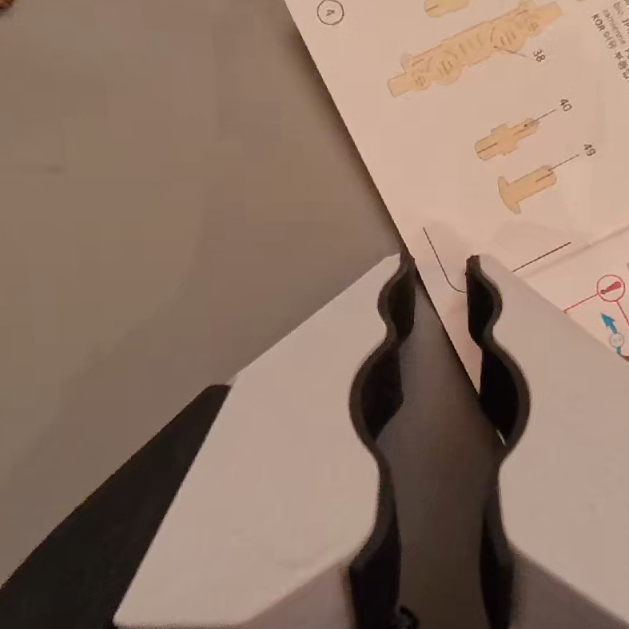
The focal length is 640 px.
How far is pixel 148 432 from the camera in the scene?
0.546 feet

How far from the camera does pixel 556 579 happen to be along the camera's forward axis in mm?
63

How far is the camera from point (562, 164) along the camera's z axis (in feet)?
0.486

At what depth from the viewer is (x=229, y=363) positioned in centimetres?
16.3

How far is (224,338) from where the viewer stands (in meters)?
0.164

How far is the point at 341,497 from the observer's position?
7.7 centimetres

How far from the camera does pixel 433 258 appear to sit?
6.05 inches

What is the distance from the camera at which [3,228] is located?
181 millimetres

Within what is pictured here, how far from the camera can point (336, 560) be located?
0.070m
